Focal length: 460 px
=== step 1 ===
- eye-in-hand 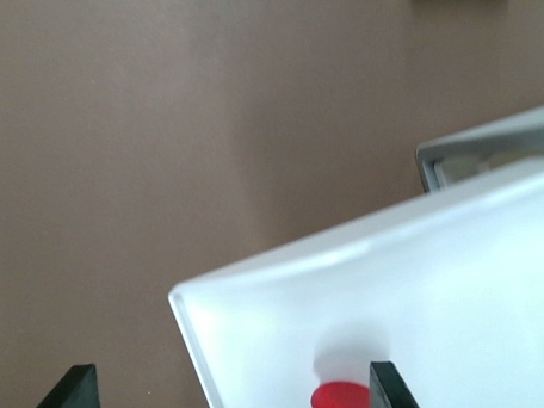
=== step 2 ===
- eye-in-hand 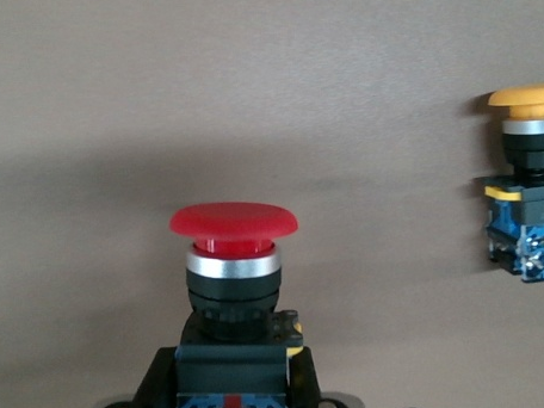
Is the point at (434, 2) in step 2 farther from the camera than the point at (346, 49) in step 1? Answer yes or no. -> no
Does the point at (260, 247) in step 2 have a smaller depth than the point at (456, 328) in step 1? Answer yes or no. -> yes
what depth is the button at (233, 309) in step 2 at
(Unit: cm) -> 13.5 cm
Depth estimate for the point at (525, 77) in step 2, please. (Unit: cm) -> 19.9 cm
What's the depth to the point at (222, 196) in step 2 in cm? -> 20.2 cm
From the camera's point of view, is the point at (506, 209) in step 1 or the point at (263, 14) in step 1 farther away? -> the point at (263, 14) in step 1
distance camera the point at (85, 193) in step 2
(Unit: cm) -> 20.0 cm
